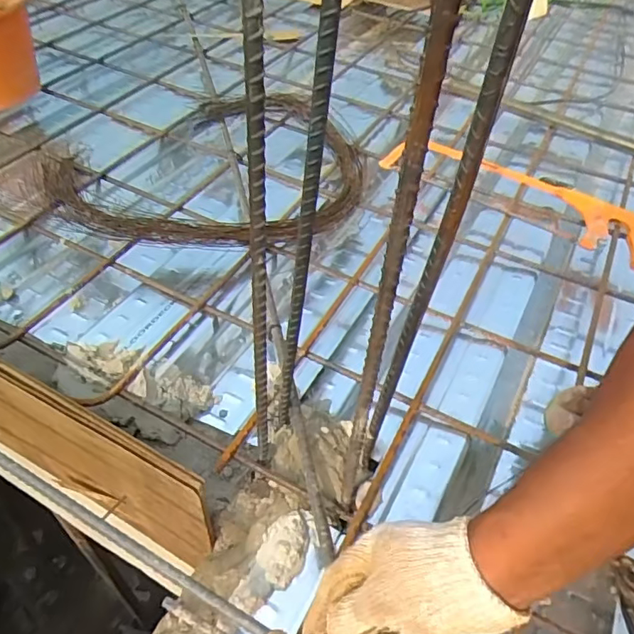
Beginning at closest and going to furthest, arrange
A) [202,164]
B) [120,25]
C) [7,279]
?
[7,279]
[202,164]
[120,25]

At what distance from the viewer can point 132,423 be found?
1.966 ft

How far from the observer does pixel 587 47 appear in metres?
1.390

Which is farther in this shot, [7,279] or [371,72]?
[371,72]

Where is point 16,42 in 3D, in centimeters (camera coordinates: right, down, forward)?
(-53.3, -48.7, 93.7)

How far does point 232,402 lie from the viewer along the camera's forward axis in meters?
0.642

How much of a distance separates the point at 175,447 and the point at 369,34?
51.04 inches

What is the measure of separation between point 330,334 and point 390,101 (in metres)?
0.599

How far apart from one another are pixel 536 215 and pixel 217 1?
48.02 inches

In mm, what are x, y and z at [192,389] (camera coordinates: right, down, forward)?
(-149, 87, 630)

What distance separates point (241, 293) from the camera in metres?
0.698

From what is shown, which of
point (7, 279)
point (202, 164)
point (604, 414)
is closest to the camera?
point (604, 414)

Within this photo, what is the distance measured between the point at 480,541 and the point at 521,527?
25 millimetres

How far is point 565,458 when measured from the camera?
1.008 ft

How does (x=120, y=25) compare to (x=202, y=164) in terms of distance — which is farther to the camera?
(x=120, y=25)

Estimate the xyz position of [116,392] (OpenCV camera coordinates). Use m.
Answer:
(-0.219, 0.083, 0.576)

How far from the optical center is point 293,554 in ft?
1.568

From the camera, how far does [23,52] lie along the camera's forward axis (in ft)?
3.158

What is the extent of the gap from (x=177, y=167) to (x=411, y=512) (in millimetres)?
765

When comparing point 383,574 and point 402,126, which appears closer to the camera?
point 383,574

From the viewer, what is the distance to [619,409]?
0.297 metres

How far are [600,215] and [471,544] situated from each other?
67.2 centimetres

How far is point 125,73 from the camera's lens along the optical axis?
3.910 feet
